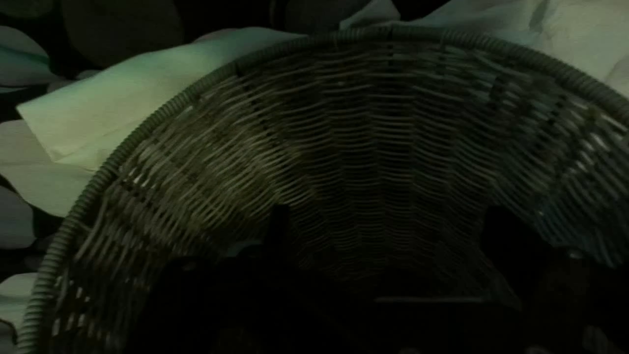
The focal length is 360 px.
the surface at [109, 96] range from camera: 25.2 cm.
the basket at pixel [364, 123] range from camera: 23.3 cm.
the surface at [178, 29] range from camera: 26.1 cm.
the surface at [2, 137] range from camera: 30.1 cm.
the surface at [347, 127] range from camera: 23.6 cm.
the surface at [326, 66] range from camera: 20.9 cm.
